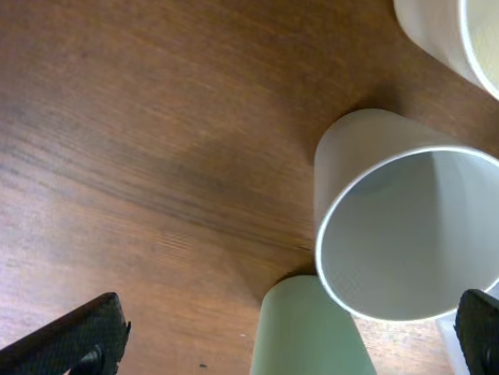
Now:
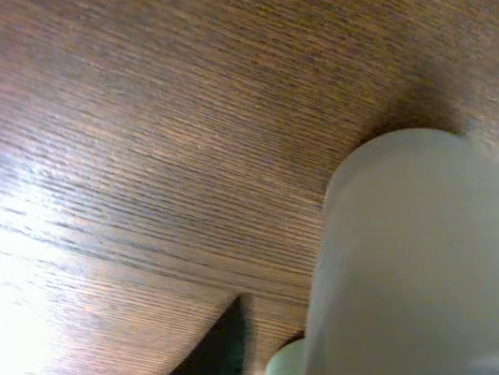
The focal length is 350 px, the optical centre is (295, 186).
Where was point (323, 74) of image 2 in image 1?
[309, 86]
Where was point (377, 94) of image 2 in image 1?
[341, 99]
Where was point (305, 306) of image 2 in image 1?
[294, 253]
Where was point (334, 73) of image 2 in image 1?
[316, 85]
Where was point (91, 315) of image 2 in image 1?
[135, 256]
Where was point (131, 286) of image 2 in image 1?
[169, 232]
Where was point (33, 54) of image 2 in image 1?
[132, 67]
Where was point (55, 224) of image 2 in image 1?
[122, 181]
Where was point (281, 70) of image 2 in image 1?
[284, 82]
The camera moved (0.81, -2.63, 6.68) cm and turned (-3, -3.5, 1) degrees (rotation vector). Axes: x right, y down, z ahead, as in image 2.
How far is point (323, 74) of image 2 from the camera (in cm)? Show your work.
In image 1: (309, 86)
Lens distortion: small
Without the rotation = (309, 86) rotated by (3, 3.5, -1) degrees = (329, 65)
Shift in y = 65 - 74 = -9 px, too small to triangulate
Estimated depth ≈ 10.9 cm
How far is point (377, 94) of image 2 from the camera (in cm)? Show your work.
In image 1: (341, 99)
Lens distortion: small
Without the rotation = (341, 99) rotated by (3, 3.5, -1) degrees = (362, 77)
Shift in y = 77 - 94 = -17 px
Pixels from centre = 77 - 186 = -109 px
Depth = (focal length × move down - pixels from centre × move ahead) / shift = (350 × (-2.63) - (-109) × 6.68) / (-17) = (-920.5 - (-728.12)) / (-17) = -192.38 / (-17) = 11.3 cm
